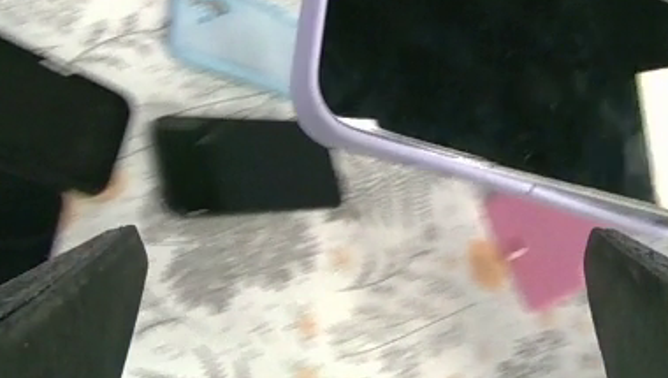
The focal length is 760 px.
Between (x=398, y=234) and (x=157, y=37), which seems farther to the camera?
(x=398, y=234)

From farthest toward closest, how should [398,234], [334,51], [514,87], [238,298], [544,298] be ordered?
[544,298], [398,234], [238,298], [514,87], [334,51]

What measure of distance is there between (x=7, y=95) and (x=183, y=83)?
122 millimetres

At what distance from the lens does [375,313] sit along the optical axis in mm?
561

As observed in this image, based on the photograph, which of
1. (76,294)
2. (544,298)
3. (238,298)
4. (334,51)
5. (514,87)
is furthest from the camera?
(544,298)

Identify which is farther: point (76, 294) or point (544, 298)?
point (544, 298)

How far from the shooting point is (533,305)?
66.3cm

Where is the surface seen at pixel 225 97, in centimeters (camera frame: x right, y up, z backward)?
(-7.8, 6.7, -55.6)

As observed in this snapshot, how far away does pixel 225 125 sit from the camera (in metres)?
0.536

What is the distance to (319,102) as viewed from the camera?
6.99 inches

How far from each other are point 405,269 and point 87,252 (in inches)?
18.77

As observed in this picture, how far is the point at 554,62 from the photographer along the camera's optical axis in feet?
0.690

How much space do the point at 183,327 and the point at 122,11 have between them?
0.737 ft

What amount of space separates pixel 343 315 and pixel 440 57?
37.2cm

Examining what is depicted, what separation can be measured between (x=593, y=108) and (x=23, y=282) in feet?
0.526

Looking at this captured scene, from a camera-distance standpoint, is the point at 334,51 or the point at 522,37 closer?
the point at 334,51

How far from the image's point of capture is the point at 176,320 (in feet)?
1.539

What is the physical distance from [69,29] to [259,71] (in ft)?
0.467

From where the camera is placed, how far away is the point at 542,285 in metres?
0.660

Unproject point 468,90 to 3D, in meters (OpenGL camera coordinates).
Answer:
(0.035, 0.026, -0.196)

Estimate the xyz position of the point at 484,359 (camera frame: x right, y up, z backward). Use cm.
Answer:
(12.1, -13.6, -60.8)

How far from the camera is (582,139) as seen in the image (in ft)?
0.692

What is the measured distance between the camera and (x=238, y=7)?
59.2cm
